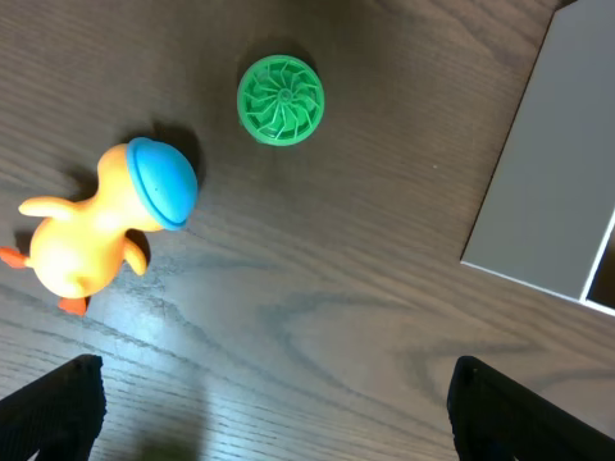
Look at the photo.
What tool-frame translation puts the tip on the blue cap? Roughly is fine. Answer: left by 6 cm, up by 1 cm and forward by 14 cm
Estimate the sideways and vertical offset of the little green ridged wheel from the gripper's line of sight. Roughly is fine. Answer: right by 1 cm and up by 4 cm
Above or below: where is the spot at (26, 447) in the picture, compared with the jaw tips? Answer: below
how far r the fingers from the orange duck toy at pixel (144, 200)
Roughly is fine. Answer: 14 cm
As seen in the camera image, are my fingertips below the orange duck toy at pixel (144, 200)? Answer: yes
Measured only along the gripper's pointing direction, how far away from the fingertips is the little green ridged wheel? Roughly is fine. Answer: 18 cm
